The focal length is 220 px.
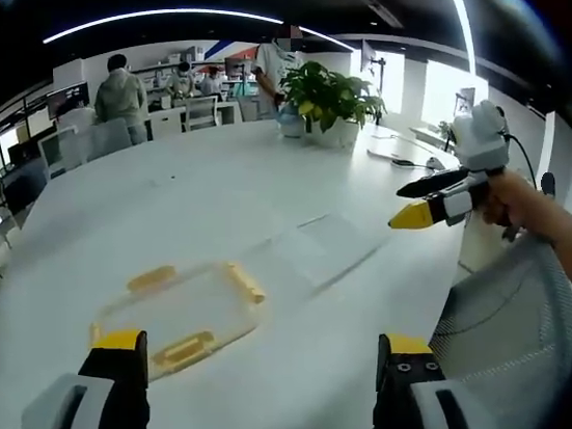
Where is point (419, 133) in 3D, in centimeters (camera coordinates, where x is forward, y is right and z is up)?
(326.8, 245.7, 151.1)

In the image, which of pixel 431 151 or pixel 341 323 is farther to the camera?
pixel 431 151

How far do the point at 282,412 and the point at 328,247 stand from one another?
23.2cm

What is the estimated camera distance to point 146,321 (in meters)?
0.184

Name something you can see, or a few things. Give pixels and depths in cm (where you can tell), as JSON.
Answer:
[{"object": "potted plant", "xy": [329, 103], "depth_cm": 70.9}, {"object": "white table", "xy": [248, 184], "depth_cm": 48.3}, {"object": "clear container", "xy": [181, 314]}]

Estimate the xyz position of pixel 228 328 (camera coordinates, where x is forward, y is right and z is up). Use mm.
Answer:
(196, -57, -116)

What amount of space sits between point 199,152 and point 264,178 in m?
0.333

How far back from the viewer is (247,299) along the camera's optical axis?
230 millimetres

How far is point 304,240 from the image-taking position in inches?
12.94

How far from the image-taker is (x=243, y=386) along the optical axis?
14.6cm

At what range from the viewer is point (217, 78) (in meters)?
4.042

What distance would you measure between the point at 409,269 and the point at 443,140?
12.514 ft

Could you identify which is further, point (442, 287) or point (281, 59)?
point (281, 59)

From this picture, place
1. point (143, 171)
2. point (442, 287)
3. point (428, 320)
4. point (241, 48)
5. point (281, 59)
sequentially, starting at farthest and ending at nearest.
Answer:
1. point (241, 48)
2. point (281, 59)
3. point (143, 171)
4. point (442, 287)
5. point (428, 320)

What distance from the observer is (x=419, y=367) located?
0.063m

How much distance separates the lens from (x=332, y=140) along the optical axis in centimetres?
80.1

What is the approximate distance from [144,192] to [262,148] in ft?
1.443

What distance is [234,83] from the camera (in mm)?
4113
